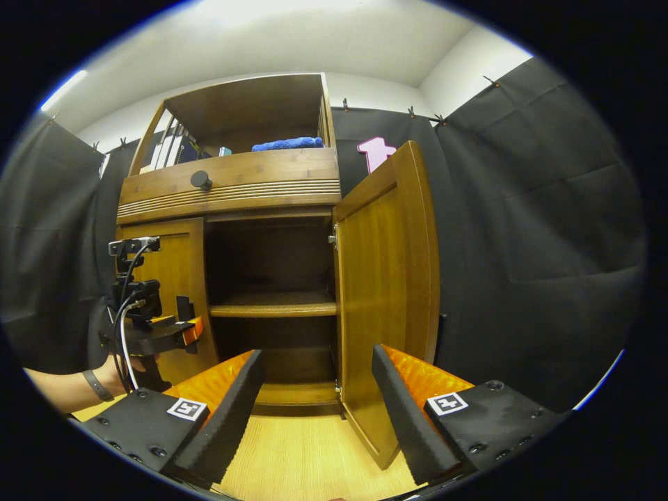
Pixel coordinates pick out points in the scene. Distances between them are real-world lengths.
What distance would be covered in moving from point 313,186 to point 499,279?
90.5 centimetres

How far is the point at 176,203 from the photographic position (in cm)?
39.7

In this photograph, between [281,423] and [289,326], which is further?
[289,326]

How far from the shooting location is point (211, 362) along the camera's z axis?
0.396 meters

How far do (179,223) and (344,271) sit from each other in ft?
1.234

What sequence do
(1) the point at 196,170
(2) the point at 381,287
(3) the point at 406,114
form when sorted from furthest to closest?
(3) the point at 406,114 → (1) the point at 196,170 → (2) the point at 381,287

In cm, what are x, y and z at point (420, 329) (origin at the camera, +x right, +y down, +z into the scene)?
(7.3, 7.3, 16.4)

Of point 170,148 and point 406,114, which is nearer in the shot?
point 170,148

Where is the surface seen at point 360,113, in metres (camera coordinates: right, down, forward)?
(0.162, -0.846, 0.995)

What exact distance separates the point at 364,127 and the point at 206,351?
1224 mm

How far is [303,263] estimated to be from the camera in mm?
806

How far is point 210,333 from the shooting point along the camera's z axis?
40.1 cm

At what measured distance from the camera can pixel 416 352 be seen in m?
0.165

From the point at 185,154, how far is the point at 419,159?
26.85 inches

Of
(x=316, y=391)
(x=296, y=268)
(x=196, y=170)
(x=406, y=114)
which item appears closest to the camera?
(x=196, y=170)

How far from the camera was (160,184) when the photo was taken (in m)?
0.397

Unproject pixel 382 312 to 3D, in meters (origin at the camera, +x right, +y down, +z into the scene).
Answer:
(0.057, 0.081, 0.246)

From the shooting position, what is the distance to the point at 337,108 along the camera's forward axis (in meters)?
0.982

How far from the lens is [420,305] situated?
167 mm

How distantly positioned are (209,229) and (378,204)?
1.237 feet

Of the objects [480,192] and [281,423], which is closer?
[281,423]

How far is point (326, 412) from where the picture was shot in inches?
20.15

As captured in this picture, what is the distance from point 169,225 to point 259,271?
420 mm
